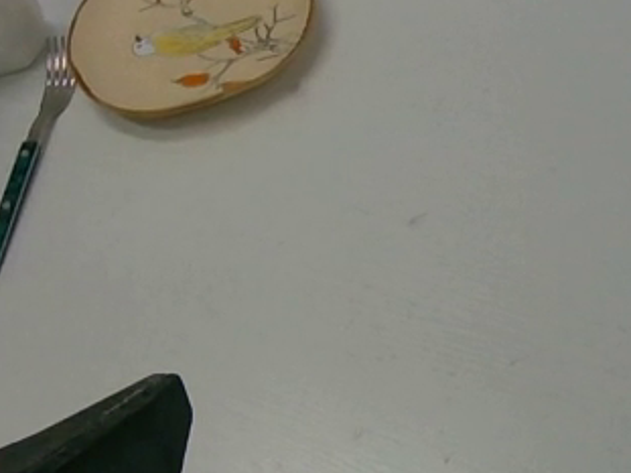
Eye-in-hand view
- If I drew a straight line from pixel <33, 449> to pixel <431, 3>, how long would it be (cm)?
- I get 57.3 centimeters.
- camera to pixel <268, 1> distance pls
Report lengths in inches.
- Its depth is about 25.7 inches.
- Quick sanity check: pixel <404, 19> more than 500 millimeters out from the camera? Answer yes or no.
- yes
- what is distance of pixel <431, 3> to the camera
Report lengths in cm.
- Close to 62.5 centimeters.
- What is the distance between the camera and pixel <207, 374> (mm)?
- It's 494 millimeters away.
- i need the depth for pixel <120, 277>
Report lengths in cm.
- 55.0 centimeters from the camera.
